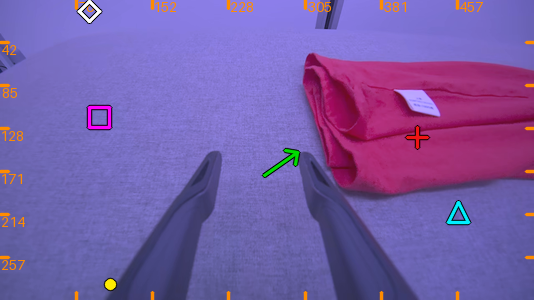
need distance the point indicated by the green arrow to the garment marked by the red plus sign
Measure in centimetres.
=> approximately 9.3 cm
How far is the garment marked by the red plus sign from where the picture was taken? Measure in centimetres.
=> approximately 15.2 cm
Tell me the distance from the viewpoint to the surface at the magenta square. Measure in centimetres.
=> approximately 17.0 cm
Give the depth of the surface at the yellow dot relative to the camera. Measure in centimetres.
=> approximately 9.5 cm
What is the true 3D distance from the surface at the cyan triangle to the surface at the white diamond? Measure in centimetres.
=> approximately 87.1 cm
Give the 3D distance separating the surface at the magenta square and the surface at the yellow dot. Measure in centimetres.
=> approximately 13.5 cm
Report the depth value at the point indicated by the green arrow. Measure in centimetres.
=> approximately 14.6 cm
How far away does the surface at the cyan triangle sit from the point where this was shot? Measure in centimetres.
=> approximately 11.9 cm
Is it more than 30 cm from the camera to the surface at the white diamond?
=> yes
